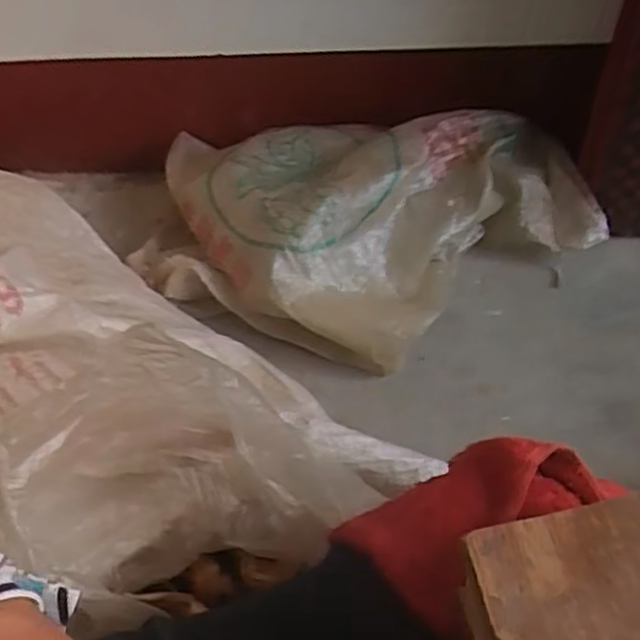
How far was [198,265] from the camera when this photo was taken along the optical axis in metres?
0.881

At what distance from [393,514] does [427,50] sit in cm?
77.6

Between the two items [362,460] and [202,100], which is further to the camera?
[202,100]

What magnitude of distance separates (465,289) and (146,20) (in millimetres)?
575

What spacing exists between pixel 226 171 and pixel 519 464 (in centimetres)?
68.1

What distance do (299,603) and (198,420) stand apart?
20.1cm

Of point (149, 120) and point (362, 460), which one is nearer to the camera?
point (362, 460)

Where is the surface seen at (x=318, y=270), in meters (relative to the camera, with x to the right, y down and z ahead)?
(-0.002, -0.062, 0.838)

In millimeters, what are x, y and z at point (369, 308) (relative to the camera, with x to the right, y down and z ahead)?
(62, -14, 834)

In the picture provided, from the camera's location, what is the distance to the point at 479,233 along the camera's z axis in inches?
36.76

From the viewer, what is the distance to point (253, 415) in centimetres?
46.6

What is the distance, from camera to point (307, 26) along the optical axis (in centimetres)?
92.7

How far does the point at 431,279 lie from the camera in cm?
89.4

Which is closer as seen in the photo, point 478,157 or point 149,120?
point 478,157

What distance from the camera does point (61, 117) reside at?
1.117 m

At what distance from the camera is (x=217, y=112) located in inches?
44.87

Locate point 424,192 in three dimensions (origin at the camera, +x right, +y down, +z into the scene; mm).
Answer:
(140, -171, 902)

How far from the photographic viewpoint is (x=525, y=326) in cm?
88.9

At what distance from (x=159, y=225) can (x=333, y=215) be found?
376 mm

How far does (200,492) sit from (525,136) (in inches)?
26.04

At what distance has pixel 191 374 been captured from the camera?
488 millimetres

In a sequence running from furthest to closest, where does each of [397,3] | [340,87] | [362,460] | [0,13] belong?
1. [340,87]
2. [0,13]
3. [397,3]
4. [362,460]

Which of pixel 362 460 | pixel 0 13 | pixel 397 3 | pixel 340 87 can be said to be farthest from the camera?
pixel 340 87
